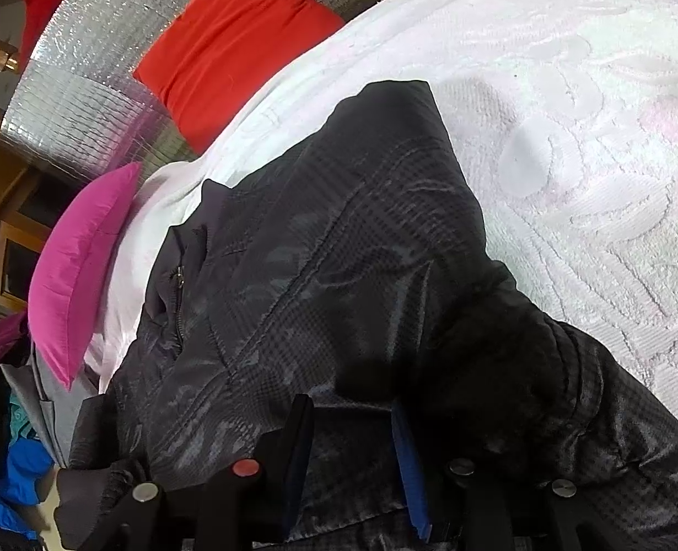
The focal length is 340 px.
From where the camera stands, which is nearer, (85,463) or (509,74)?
(509,74)

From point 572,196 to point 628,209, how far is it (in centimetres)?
2.7

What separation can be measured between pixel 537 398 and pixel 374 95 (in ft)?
0.47

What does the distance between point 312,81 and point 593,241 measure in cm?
35.6

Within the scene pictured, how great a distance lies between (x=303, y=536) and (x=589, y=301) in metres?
0.14

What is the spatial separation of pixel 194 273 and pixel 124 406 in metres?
0.20

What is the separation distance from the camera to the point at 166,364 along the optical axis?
10.39 inches

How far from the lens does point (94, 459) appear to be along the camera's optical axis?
0.26m

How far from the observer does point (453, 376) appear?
0.321 feet

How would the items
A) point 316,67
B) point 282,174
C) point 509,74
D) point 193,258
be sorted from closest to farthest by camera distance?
point 509,74 → point 282,174 → point 193,258 → point 316,67

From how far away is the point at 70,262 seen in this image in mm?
414

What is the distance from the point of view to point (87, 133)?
69.0 cm

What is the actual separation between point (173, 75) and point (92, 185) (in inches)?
12.29

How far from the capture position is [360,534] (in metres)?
0.09

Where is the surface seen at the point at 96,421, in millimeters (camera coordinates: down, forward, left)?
(161, 298, 290)

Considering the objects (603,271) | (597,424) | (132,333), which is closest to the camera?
(597,424)

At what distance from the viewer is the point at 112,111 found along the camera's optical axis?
67.7 cm

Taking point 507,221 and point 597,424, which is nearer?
point 597,424

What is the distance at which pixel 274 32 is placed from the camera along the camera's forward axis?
50.0 centimetres

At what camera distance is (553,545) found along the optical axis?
0.04 metres

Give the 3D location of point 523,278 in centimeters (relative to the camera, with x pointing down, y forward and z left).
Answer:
(0.0, 12.3, -7.4)

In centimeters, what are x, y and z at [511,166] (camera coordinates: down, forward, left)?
(-5.6, 14.6, -8.3)

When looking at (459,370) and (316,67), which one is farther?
(316,67)
